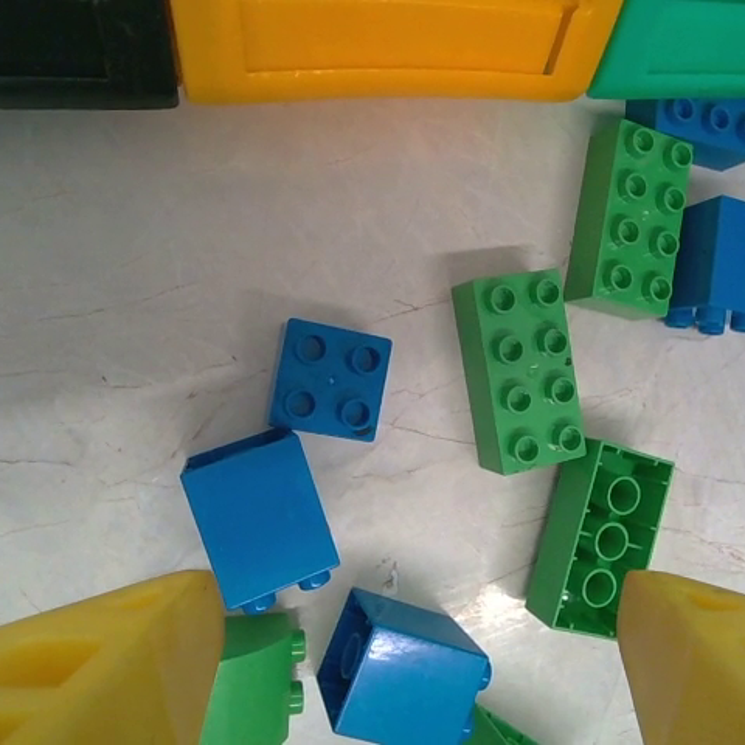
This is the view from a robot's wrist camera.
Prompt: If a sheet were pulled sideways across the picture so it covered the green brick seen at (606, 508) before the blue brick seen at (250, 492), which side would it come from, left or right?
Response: right

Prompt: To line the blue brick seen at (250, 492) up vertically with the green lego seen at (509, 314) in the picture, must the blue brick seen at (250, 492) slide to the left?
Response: no

